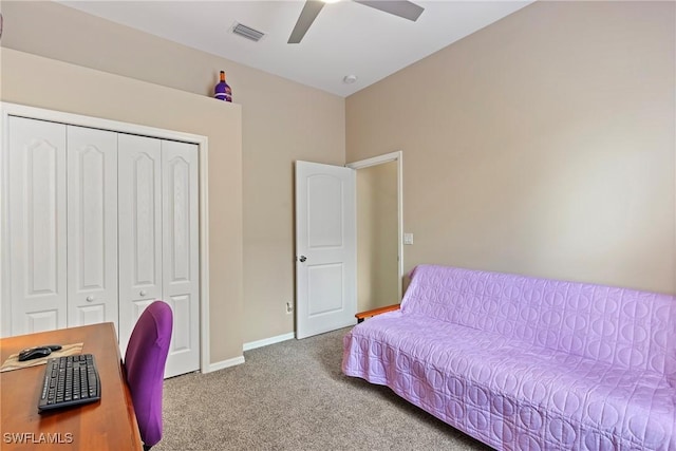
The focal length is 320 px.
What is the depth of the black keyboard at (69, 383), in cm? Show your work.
Edge pixels: (41, 388), (101, 387)
Actual span ≈ 18.8 cm
Apparent span = √((101 − 41)² + (388 − 387)²) = 60 px
Depth = focal length × actual span ÷ apparent span = 320 × 18.8 ÷ 60 = 100.3 cm
